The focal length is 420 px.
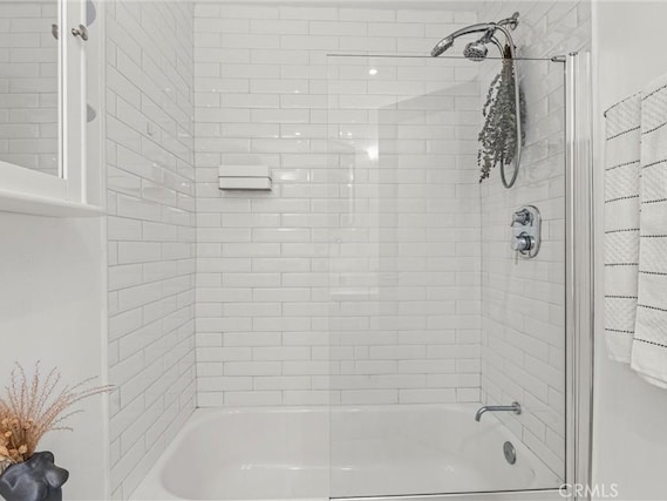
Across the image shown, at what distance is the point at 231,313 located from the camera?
87.2 inches

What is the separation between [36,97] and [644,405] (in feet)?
5.31

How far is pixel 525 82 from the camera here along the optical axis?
150 cm

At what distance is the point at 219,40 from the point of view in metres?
2.20

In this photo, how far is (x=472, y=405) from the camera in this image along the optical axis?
1653 millimetres

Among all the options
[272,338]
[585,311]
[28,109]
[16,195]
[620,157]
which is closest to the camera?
[16,195]

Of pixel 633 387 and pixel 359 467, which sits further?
pixel 359 467

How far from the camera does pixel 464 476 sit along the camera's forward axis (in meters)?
1.49

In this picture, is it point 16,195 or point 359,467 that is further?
point 359,467

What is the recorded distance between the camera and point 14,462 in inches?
30.2

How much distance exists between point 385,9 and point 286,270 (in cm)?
148

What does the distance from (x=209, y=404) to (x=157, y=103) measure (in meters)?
1.49

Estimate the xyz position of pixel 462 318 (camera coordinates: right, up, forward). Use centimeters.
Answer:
(48, -25, 157)

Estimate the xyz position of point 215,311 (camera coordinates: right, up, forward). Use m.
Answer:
(-0.62, -0.32, 2.21)

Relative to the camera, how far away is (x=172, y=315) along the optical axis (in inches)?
72.5

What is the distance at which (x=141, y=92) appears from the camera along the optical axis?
1.52 meters

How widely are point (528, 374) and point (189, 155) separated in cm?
180

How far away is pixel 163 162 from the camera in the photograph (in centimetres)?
174

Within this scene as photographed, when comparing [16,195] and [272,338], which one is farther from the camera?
[272,338]

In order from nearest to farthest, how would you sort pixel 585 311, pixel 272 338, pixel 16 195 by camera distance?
pixel 16 195 → pixel 585 311 → pixel 272 338

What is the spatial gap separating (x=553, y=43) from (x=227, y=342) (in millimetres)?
1951

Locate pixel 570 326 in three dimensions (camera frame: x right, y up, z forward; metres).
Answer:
(0.79, -0.25, 1.40)

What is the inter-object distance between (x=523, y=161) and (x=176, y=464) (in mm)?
1828
